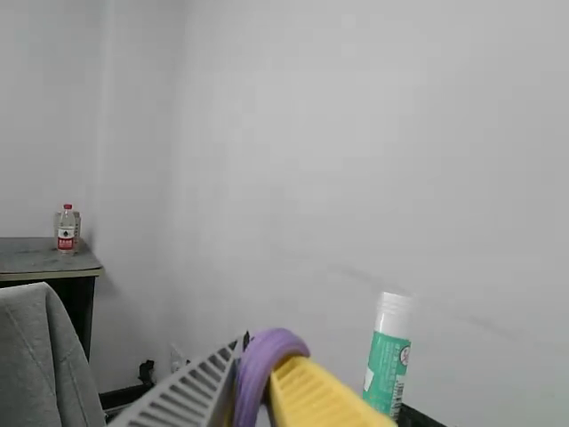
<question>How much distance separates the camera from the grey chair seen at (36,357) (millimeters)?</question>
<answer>595mm</answer>
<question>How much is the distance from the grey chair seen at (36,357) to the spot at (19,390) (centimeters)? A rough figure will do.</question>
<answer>5cm</answer>
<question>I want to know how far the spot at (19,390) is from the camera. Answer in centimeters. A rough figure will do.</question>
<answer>58cm</answer>
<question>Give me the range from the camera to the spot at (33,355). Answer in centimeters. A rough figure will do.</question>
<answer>59cm</answer>
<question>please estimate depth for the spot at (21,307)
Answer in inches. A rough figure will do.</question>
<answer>23in</answer>
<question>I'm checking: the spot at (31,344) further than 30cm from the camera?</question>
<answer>yes</answer>
